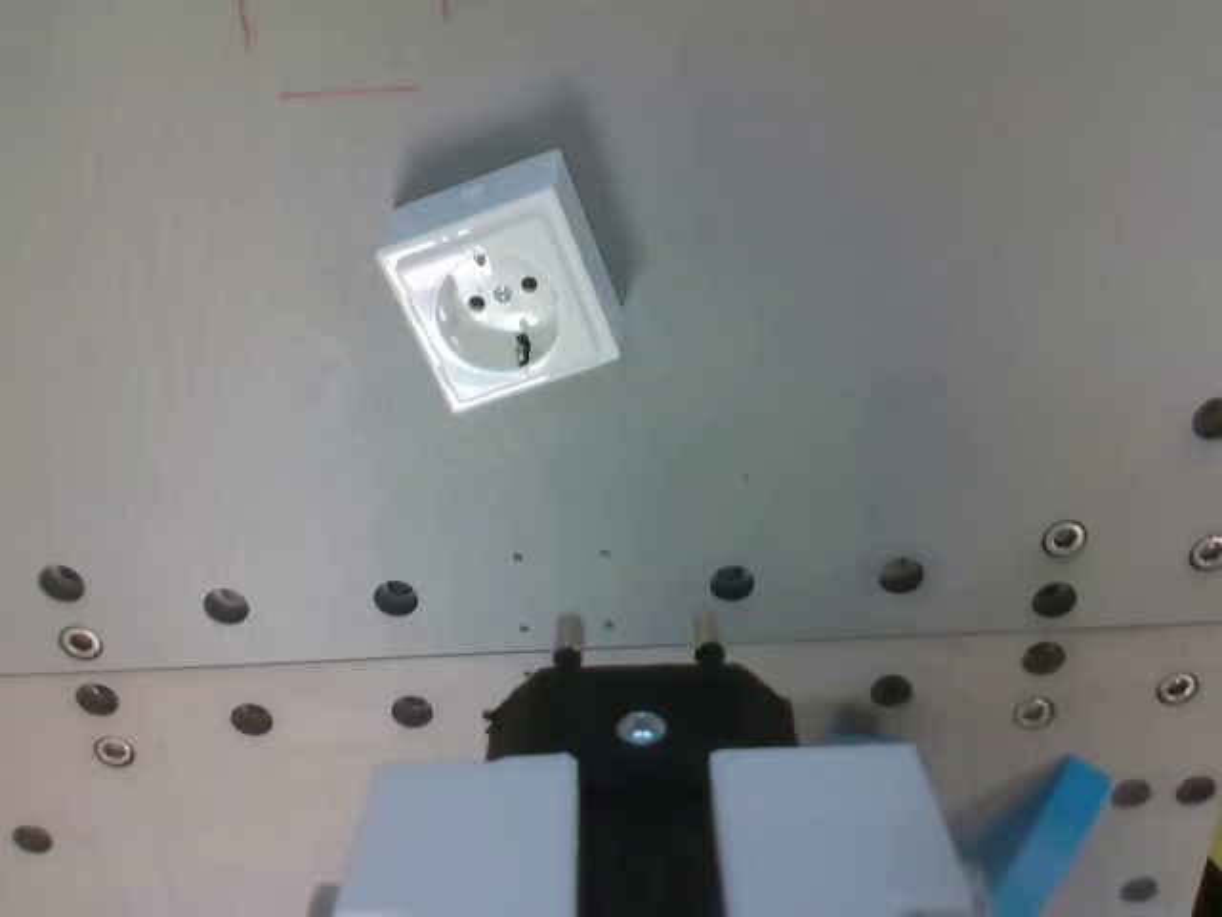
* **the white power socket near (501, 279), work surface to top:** 51 millimeters
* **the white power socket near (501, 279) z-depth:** 382 millimeters
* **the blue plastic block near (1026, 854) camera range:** 526 millimeters
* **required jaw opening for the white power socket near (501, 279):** 65 millimeters
